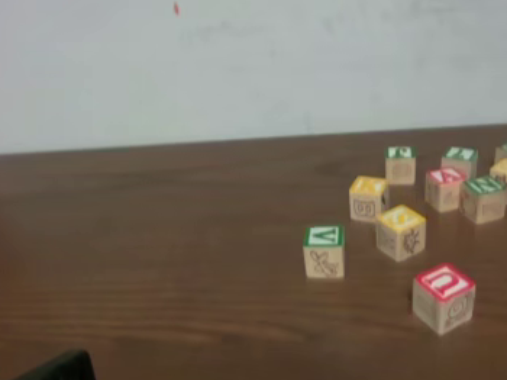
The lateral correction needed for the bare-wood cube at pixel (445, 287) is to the right.
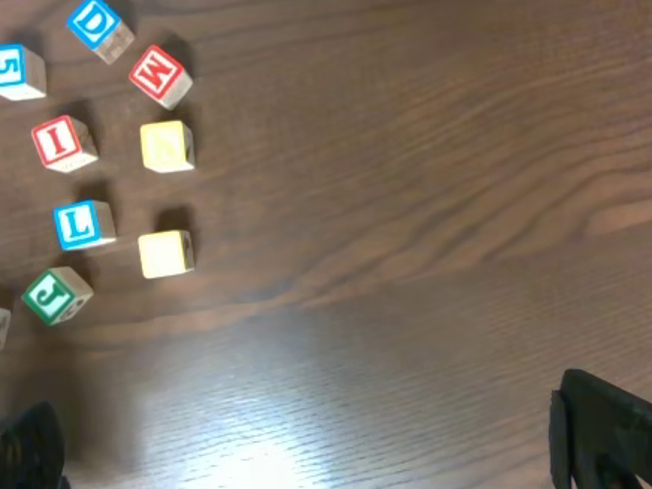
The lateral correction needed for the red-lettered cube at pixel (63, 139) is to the left.
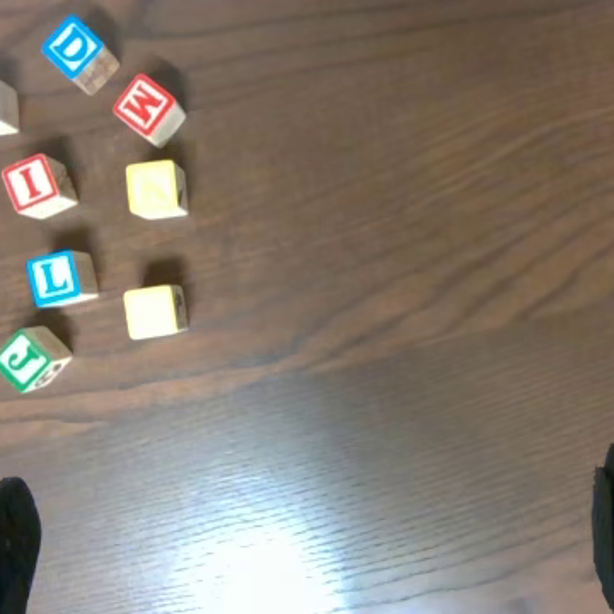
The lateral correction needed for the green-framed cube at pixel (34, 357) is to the left.
